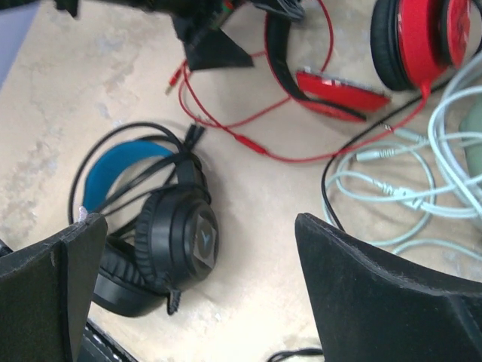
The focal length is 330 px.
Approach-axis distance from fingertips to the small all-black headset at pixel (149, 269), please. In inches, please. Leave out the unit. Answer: 1.7
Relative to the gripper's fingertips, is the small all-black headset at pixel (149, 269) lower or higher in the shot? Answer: Lower
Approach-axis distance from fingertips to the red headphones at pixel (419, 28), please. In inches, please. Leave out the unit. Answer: 6.3
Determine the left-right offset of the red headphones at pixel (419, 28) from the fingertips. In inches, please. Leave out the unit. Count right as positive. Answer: 6.4
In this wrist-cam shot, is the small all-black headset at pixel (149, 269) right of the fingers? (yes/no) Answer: No
